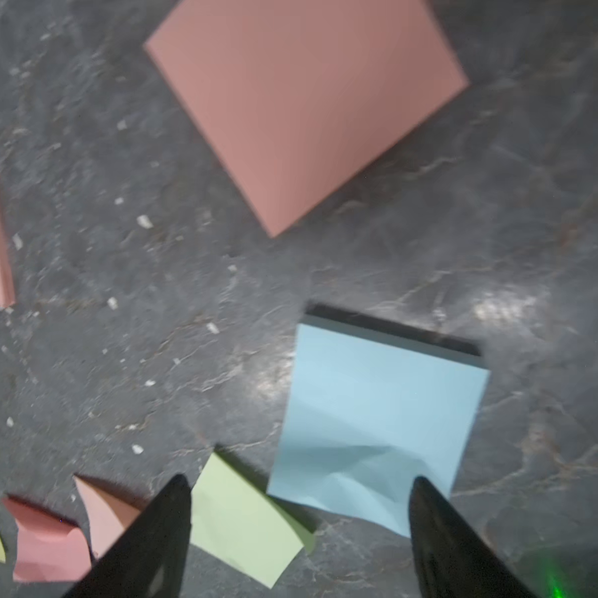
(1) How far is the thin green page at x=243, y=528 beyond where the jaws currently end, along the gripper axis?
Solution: 6.9 cm
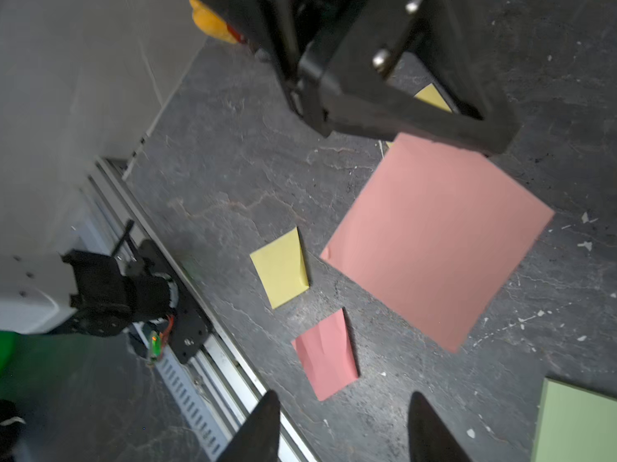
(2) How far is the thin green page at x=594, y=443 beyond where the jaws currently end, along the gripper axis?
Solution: 8.4 cm
